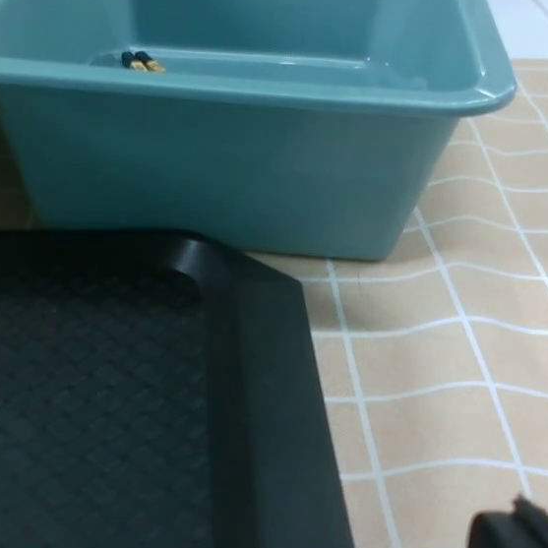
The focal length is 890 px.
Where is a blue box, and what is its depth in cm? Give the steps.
Pixel: (265, 148)
Edges: (0, 116), (462, 116)
Span in the image = 462 − 0 = 462 px
Actual span ≈ 18.7 cm
Depth = focal length × actual span ÷ span in the image = 890 × 18.7 ÷ 462 = 36.0 cm
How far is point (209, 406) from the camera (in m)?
0.339
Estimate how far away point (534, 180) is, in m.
0.489
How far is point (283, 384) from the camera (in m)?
0.307
